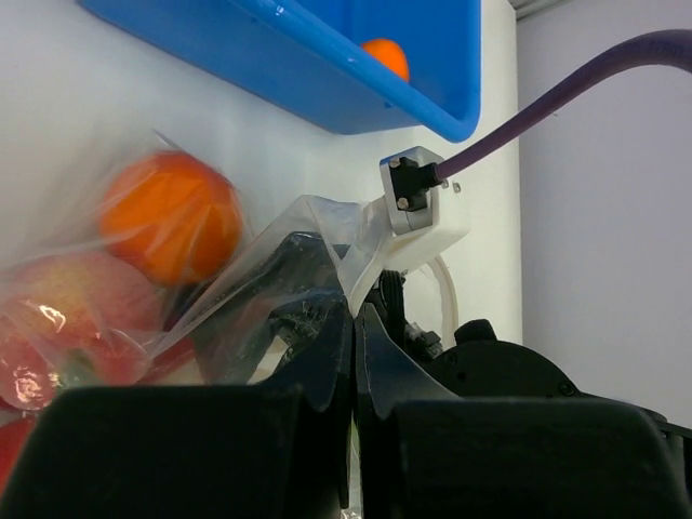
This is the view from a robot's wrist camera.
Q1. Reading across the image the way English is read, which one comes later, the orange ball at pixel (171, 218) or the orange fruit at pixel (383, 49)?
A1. the orange fruit

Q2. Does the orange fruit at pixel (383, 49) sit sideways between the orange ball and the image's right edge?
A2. yes

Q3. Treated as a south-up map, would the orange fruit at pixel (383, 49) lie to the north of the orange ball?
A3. no

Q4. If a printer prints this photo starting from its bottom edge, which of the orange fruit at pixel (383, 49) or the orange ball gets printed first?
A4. the orange ball

